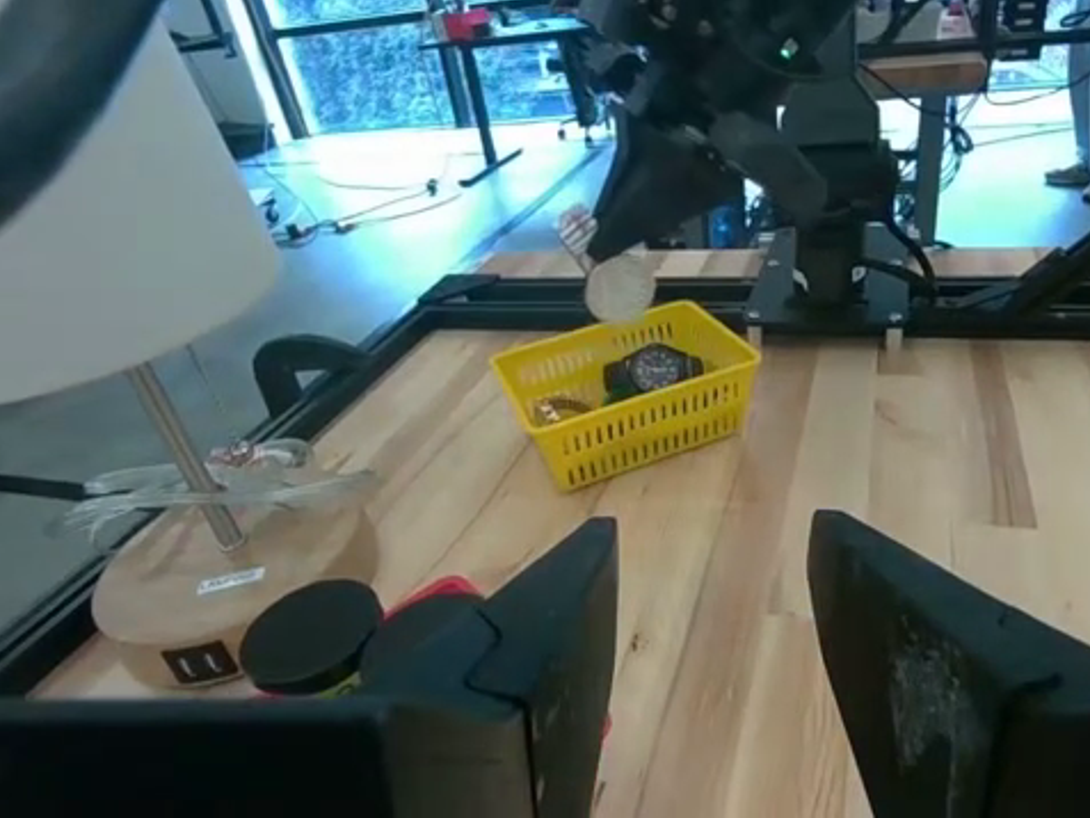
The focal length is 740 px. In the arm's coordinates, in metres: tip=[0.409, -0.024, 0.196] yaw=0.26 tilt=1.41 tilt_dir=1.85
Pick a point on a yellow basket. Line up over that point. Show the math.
Yellow basket: at (666, 421)
Spot straight below the gripper: below the picture
Gap right in the picture ≈ -0.020 m
Gap up in the picture ≈ 0.309 m
Picture right, in the arm's axes = (cos(yaw), sin(yaw)) = (cos(0.26), sin(0.26)) = (0.966, 0.257)
Picture up, in the arm's axes = (-sin(yaw), cos(yaw)) = (-0.257, 0.966)
Move = gap right * picture right + gap up * picture up = -0.020 * (0.966, 0.257) + 0.309 * (-0.257, 0.966) = (-0.099, 0.293) m
Target = tip + move = (0.409, -0.024) + (-0.099, 0.293) = (0.310, 0.269) m
Length of the move = sqrt((-0.099)^2 + 0.293^2) = 0.309 m
Lined up before the move (within 0.02 m)? 0.309 >= 0.02, so no
